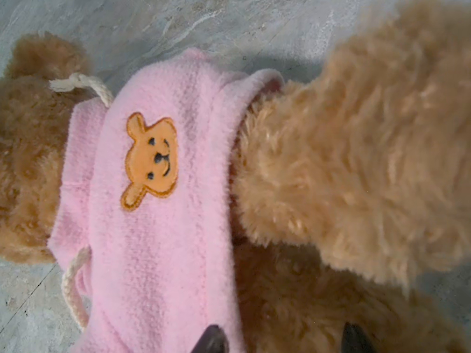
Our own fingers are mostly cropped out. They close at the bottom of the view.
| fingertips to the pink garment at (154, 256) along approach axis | 3.8cm |
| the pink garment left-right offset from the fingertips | left by 5.0cm |
